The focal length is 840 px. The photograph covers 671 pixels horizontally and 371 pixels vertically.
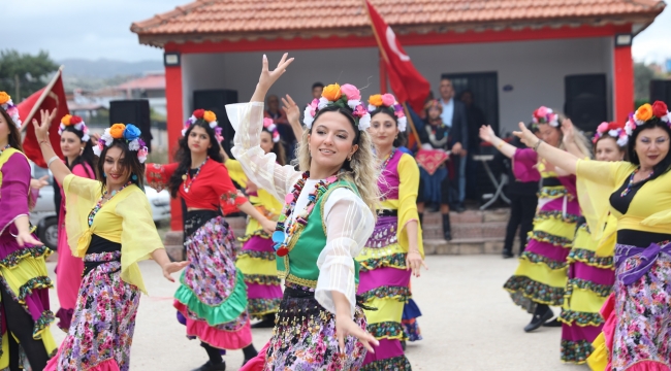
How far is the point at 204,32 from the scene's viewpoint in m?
13.4

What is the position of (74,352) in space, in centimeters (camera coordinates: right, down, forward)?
(-148, 95, 480)

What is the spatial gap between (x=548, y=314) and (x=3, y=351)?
4.54m

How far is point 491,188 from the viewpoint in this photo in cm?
1471

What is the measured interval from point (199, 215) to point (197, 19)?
7.92m

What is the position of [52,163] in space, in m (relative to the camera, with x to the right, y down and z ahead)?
(-1.87, -0.15, 5.57)

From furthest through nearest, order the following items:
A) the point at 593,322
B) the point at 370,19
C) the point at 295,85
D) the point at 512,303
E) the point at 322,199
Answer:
1. the point at 295,85
2. the point at 370,19
3. the point at 512,303
4. the point at 593,322
5. the point at 322,199

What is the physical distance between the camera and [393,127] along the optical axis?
234 inches

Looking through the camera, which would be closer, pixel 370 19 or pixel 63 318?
pixel 63 318

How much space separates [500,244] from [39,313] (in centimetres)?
811

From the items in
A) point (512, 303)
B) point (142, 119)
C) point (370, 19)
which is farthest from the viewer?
point (370, 19)

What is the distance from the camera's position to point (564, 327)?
6.44m

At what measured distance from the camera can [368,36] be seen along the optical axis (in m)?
13.4

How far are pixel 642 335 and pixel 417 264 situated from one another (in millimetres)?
1365

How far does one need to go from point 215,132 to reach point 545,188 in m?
2.97

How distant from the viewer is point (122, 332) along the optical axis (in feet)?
16.3

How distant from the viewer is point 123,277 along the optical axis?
486 centimetres

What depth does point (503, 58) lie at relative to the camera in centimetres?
1581

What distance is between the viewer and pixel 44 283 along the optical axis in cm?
552

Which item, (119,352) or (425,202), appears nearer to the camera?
(119,352)

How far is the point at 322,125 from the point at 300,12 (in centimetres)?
1063

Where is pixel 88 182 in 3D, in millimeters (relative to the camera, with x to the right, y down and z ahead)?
(-1557, -16, 5312)
